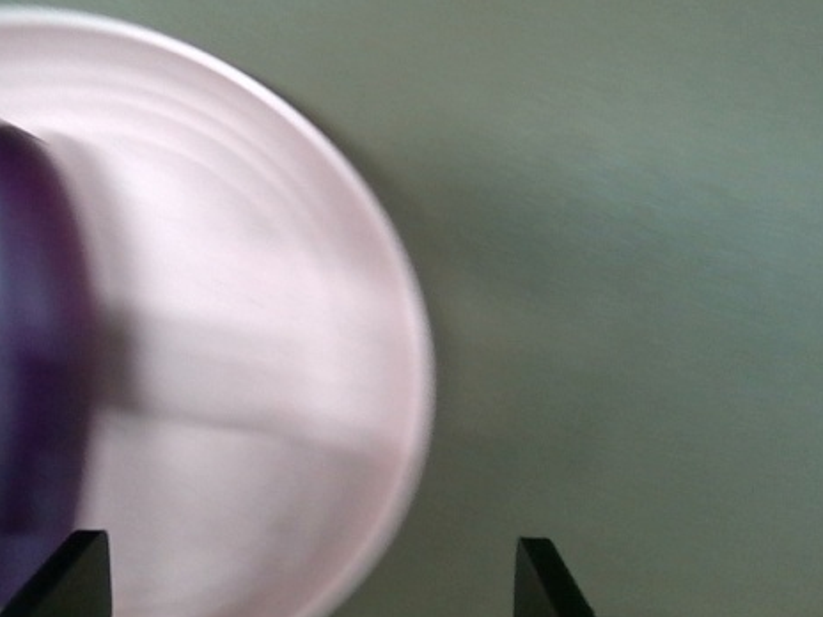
If the goal is to get the eggplant farther from the photo's vertical midline, should I tap its right or left side?

Right

Reading the camera's view from left to right, is the gripper reached after the eggplant?

Yes

